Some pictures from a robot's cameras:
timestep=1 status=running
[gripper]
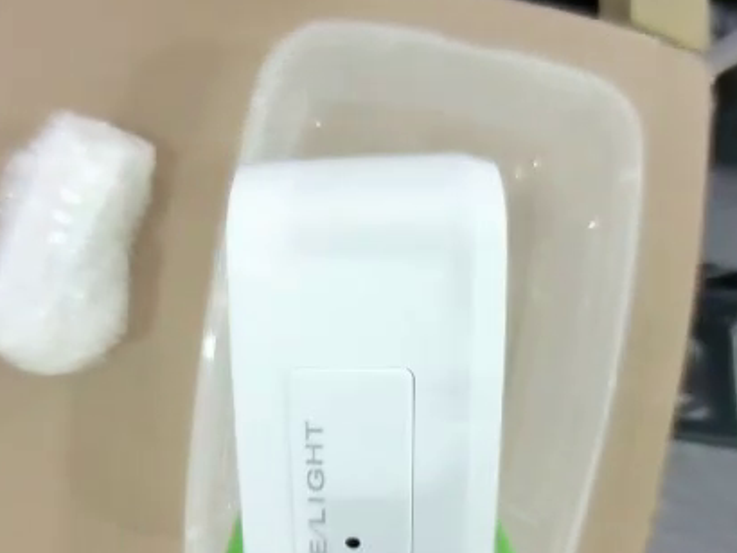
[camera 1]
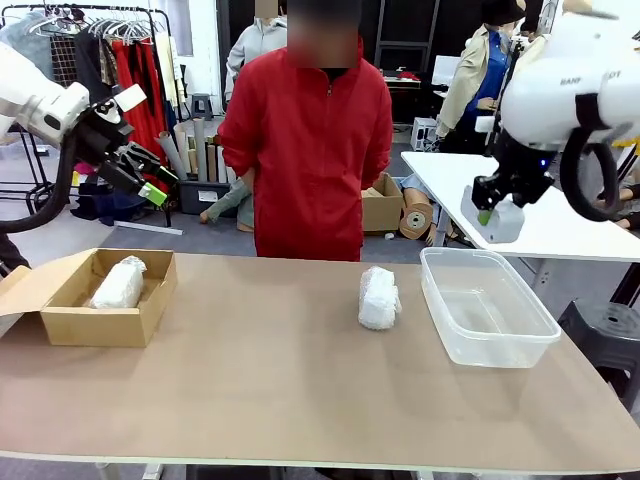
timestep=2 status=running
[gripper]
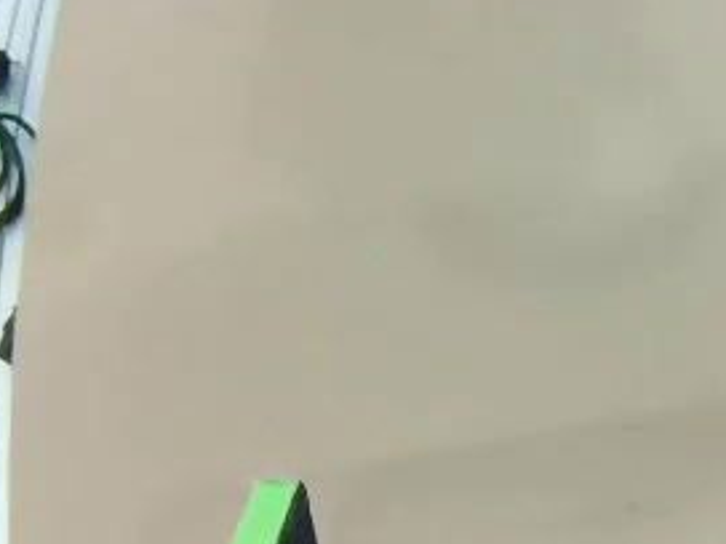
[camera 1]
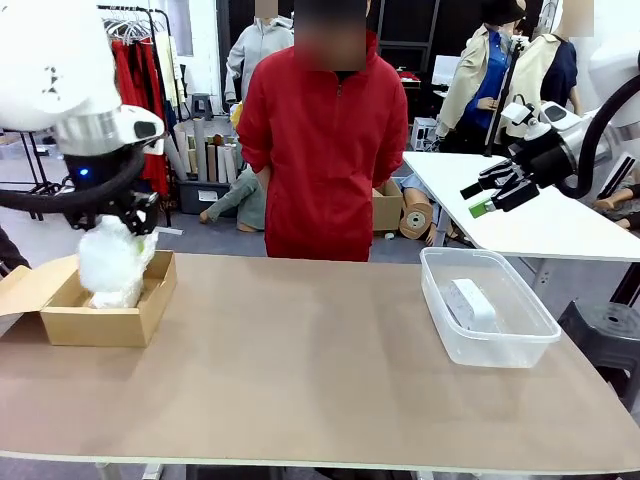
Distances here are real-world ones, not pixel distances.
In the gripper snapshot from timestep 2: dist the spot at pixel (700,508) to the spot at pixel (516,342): 12.8 centimeters
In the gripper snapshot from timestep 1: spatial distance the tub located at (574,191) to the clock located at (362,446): 32.9 centimeters
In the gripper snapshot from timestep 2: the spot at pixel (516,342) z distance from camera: 49.9 centimeters
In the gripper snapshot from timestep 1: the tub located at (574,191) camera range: 39.1 centimeters
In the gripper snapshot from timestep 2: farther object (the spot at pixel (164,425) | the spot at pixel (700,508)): The spot at pixel (164,425)
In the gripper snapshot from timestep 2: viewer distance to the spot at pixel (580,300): 50.1 centimeters
